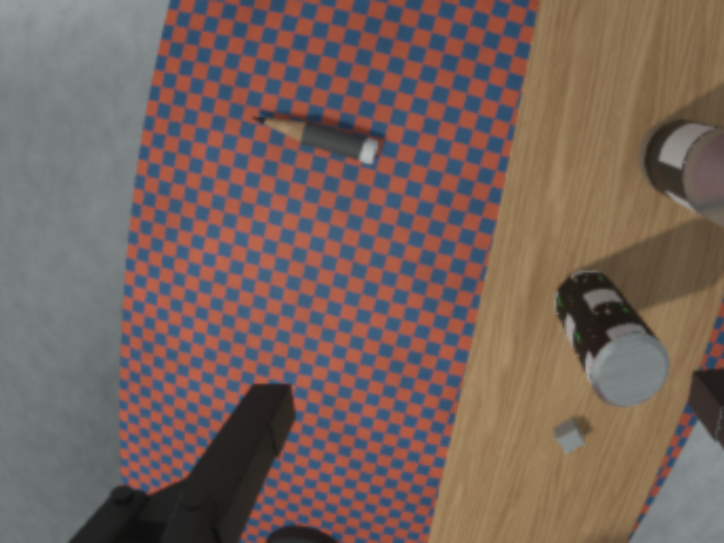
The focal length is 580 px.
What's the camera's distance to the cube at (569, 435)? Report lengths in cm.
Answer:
about 47.3 cm
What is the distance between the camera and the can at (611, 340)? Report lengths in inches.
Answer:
about 12.9 in
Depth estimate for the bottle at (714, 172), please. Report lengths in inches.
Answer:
about 11.7 in
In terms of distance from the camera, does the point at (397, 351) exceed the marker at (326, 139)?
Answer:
yes
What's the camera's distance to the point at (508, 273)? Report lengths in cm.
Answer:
about 45.6 cm
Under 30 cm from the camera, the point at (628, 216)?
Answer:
no
